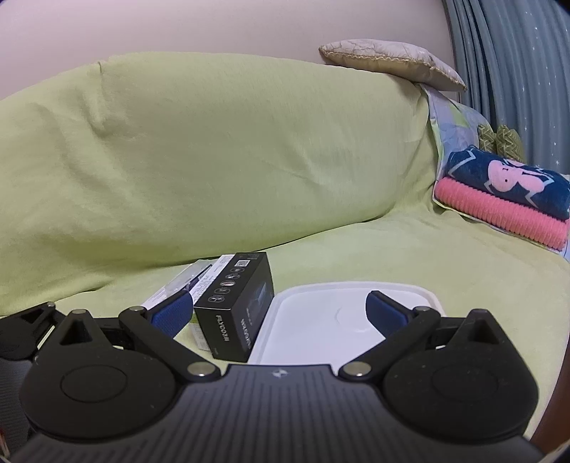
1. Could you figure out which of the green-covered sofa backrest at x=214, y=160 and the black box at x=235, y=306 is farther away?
The green-covered sofa backrest
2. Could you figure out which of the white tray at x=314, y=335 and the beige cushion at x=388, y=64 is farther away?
The beige cushion
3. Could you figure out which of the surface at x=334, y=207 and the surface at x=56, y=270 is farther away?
The surface at x=334, y=207
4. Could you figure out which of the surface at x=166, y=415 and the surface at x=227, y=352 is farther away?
The surface at x=227, y=352
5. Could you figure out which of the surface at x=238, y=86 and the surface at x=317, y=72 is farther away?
The surface at x=317, y=72
